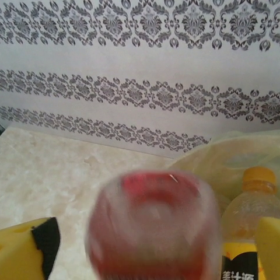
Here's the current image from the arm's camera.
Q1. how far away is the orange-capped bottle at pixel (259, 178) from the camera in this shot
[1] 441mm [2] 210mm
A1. 2

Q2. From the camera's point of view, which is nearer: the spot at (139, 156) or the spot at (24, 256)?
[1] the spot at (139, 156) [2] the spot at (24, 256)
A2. 2

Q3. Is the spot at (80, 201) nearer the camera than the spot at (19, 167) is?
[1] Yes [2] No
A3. 1

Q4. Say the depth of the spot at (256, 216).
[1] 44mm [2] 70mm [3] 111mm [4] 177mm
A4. 4

